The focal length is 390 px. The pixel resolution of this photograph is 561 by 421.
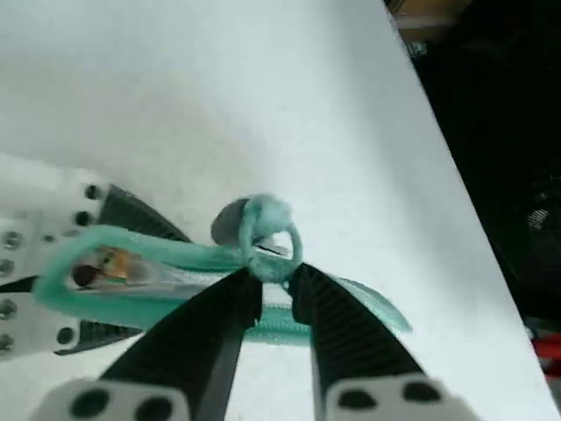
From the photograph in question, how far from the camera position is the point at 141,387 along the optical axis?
0.079 metres

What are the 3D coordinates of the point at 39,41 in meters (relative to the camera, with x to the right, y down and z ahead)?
(-0.188, -0.128, 0.297)

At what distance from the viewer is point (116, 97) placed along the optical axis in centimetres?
31.6

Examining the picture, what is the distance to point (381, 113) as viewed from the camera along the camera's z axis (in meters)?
0.437

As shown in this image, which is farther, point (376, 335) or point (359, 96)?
point (359, 96)

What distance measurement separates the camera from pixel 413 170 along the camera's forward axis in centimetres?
44.5

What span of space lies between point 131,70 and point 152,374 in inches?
11.83

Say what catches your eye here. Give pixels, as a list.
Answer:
- grey bead (230,224)

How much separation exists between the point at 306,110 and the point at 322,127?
2.4 cm

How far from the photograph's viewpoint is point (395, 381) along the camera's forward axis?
0.081 metres

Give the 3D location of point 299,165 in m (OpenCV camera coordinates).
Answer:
(0.010, -0.044, 0.381)

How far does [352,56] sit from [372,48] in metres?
0.031

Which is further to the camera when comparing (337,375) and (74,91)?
(74,91)

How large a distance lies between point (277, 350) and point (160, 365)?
27.0 cm

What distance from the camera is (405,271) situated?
0.418 metres

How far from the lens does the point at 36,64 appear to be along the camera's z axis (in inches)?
11.60

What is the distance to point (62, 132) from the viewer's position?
29.6 centimetres

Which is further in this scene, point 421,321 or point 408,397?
point 421,321
